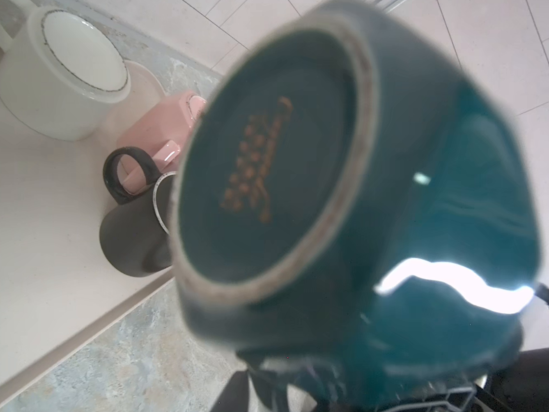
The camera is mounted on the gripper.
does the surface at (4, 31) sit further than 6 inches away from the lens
Yes
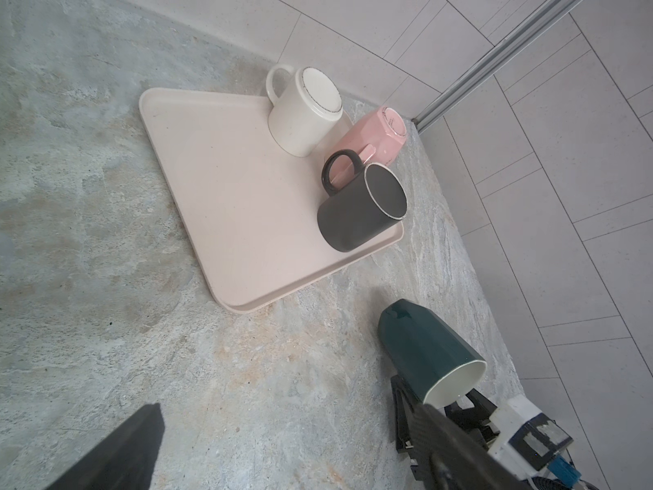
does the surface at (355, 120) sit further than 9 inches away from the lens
Yes
